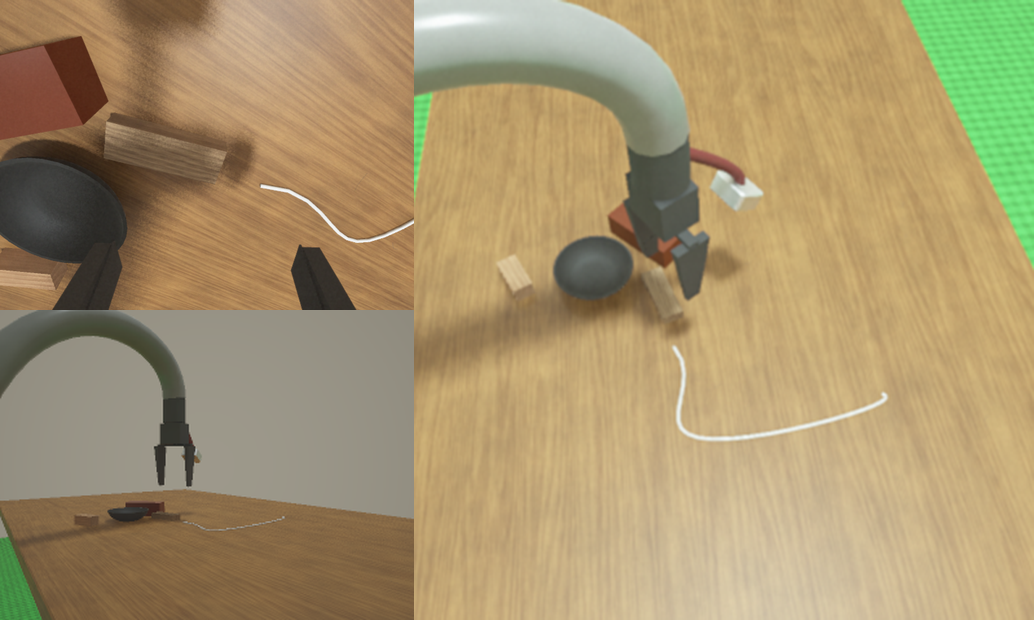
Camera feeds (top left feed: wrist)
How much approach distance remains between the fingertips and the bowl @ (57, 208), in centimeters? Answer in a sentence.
Moving straight along its axis, the tool tip reaches the level of the bowl @ (57, 208) after 9 centimeters.
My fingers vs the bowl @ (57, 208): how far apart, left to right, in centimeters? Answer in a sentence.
The side offset from the fingertips to the bowl @ (57, 208) works out to 13 centimeters to the left.
